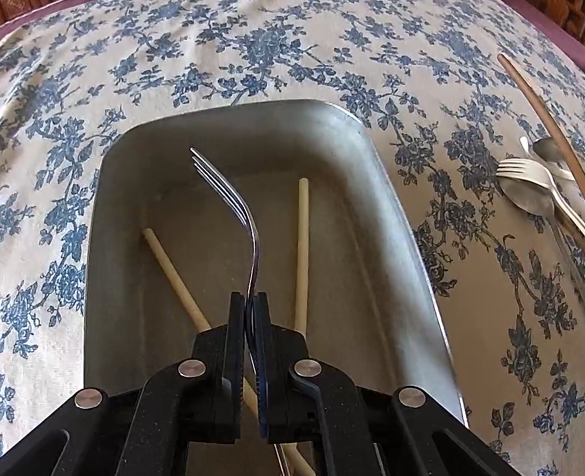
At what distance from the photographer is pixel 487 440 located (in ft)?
0.417

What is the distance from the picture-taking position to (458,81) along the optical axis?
268mm

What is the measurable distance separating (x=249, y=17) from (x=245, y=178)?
24.1 centimetres

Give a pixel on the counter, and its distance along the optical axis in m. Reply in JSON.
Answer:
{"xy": [6, 187], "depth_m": 0.186}

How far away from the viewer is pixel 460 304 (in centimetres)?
16.4

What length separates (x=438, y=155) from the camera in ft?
0.707

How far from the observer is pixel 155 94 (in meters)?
0.233

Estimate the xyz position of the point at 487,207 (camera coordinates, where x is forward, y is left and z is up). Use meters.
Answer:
(0.196, -0.131, 0.018)

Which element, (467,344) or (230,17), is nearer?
(467,344)

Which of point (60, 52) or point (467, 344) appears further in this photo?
point (60, 52)

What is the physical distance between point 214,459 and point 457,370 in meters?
0.123

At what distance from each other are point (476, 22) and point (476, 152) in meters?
0.324

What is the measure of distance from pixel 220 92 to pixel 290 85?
5.6 cm

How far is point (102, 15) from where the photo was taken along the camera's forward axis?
328mm

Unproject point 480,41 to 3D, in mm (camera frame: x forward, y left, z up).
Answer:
(327, -255, 245)

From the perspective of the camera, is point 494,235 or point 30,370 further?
point 494,235

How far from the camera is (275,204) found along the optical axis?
0.183 meters

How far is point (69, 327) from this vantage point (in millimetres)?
143
